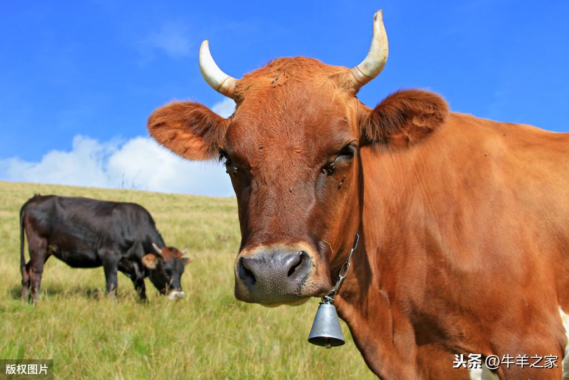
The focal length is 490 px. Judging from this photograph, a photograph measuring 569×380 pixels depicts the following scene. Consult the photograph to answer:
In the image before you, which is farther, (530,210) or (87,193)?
(87,193)

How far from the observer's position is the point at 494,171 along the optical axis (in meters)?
3.44

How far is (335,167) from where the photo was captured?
279cm

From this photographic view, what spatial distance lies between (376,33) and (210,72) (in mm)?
1237

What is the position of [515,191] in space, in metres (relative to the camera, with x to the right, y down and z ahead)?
(1.61, 0.01, 3.40)

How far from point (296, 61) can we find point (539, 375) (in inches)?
100

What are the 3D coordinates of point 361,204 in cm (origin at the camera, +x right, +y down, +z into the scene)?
(53, 10, 332)

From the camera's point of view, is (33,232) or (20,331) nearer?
(20,331)

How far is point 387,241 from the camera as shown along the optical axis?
11.5 ft

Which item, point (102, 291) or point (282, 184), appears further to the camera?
point (102, 291)

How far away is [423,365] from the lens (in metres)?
3.41

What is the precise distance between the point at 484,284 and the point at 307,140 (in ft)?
5.00

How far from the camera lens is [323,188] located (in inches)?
108

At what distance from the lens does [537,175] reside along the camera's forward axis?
3.52 m

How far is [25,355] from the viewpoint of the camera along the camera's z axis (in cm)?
498

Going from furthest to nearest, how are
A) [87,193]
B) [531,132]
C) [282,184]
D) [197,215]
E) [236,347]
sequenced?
[87,193], [197,215], [236,347], [531,132], [282,184]

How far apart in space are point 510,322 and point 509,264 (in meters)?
0.37

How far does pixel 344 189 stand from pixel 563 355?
185cm

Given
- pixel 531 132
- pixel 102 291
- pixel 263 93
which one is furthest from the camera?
pixel 102 291

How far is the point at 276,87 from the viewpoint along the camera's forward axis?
122 inches

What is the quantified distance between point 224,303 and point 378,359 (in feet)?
15.0

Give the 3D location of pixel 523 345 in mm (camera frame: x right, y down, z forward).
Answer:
(1503, 974, 3061)

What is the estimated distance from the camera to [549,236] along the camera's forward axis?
3326 millimetres
